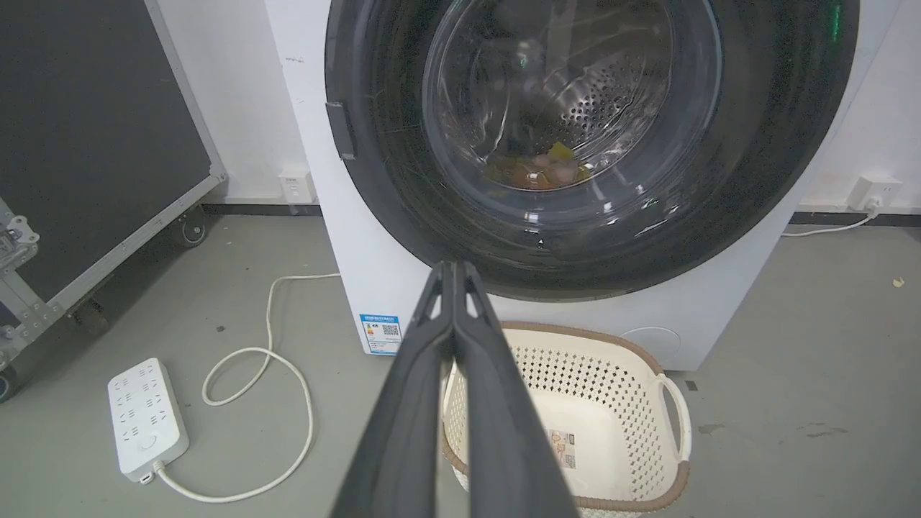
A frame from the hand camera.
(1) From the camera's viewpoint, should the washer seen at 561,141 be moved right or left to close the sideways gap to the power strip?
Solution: left
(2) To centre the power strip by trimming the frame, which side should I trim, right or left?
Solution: right
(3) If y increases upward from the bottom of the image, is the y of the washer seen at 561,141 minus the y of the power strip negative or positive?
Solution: positive
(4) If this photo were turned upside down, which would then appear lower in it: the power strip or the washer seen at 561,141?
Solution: the washer
